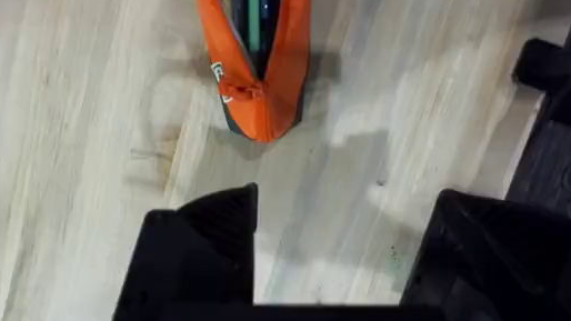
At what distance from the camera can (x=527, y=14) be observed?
1.415ft

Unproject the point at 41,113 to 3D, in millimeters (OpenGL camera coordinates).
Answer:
(-256, 49, -408)

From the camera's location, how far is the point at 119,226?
430mm

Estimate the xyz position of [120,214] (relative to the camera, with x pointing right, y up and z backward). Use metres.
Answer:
(-0.180, -0.059, -0.429)

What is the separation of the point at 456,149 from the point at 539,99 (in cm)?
9.9

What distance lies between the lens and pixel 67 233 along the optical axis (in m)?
0.427

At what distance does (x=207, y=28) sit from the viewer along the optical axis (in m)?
0.358

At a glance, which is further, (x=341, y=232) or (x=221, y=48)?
(x=341, y=232)

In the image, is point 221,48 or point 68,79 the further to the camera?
point 68,79

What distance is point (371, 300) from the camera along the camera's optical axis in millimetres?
464

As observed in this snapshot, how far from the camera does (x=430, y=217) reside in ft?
1.492

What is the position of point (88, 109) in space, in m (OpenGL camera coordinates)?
(-0.207, 0.054, -0.412)

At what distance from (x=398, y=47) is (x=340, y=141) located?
0.113m

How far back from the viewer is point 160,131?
42.0 cm

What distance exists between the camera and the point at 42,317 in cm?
43.7

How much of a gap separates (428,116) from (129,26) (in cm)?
32.4

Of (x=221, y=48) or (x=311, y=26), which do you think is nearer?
(x=221, y=48)

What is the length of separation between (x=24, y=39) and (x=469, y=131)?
0.472 meters

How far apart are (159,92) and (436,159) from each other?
0.991 ft

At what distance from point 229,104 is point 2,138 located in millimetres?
250

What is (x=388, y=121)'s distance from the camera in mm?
437
